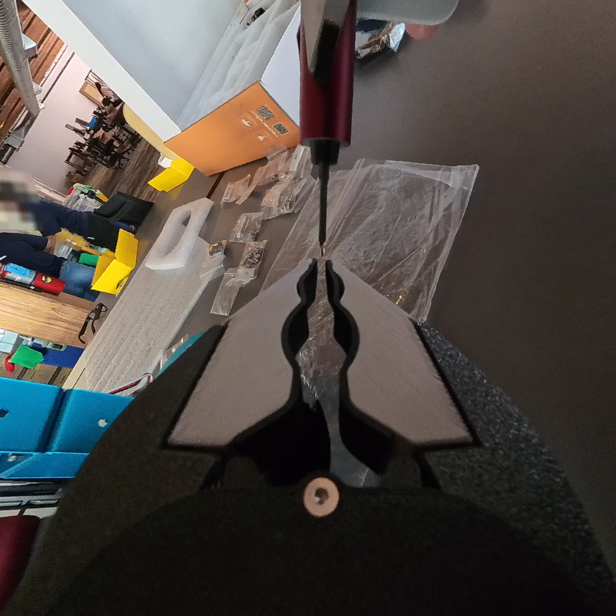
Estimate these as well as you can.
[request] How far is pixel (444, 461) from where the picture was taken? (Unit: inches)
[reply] 2.4 in
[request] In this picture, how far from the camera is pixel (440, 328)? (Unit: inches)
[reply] 7.4 in
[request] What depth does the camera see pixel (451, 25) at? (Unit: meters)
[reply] 0.282 m
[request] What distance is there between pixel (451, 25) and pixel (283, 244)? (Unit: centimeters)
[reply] 26.6 cm
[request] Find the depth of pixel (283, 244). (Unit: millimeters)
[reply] 319 mm
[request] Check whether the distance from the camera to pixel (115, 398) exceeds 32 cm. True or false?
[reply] False
